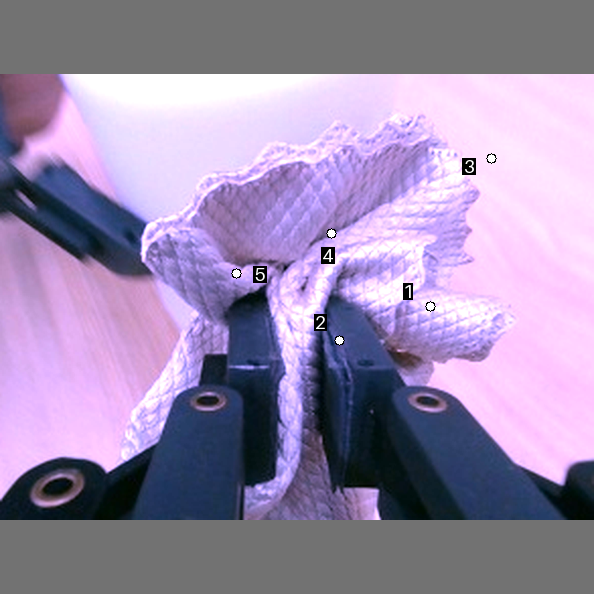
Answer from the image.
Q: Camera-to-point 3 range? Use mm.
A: 255 mm
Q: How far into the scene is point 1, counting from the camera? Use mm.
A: 95 mm
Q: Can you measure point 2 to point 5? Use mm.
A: 27 mm
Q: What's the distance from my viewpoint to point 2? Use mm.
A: 82 mm
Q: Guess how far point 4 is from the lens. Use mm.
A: 102 mm
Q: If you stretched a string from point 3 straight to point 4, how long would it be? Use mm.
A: 192 mm
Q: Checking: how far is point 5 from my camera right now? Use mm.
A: 93 mm
